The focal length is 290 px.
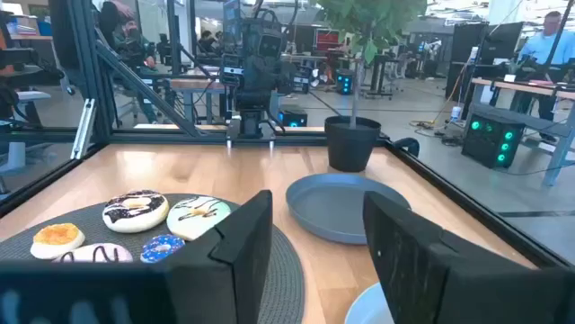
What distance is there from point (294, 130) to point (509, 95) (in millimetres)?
4162

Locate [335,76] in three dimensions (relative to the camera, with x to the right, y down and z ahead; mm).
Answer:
(724, -1318, 4519)

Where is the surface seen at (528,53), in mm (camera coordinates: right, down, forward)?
(2755, -1244, 3317)

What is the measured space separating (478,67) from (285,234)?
14.546ft

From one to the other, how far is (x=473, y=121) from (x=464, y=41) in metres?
1.28

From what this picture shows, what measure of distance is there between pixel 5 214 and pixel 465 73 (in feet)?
16.02

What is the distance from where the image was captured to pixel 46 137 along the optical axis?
0.69m

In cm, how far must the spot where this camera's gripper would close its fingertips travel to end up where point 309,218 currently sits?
33.5

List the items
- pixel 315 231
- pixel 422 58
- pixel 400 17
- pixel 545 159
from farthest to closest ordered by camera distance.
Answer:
pixel 422 58 → pixel 545 159 → pixel 400 17 → pixel 315 231

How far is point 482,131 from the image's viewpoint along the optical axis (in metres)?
3.46

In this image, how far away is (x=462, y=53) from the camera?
407.9cm

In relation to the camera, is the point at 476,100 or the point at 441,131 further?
the point at 441,131

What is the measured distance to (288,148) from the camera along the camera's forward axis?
29.54 inches

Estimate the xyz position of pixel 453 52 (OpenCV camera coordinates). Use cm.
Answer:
(238.9, -158.8, 420.3)

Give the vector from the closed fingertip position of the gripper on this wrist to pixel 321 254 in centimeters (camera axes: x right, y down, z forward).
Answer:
(3.0, 9.7, 25.6)

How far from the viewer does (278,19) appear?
600 millimetres

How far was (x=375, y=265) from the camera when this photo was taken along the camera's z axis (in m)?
0.09

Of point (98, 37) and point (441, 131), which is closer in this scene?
point (98, 37)

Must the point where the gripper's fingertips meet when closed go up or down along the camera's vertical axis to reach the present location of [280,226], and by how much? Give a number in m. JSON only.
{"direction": "down", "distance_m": 0.074}

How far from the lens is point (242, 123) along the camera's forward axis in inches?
29.13

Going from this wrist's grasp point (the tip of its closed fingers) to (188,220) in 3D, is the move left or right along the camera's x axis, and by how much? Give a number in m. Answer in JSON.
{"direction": "left", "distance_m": 0.139}

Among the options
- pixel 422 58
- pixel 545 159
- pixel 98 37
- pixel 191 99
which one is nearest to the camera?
pixel 98 37

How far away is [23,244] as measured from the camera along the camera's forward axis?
34.9cm

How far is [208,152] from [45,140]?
0.40 metres

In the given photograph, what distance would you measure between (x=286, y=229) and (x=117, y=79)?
622 millimetres

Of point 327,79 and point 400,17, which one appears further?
point 327,79

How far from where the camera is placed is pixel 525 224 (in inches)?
86.74
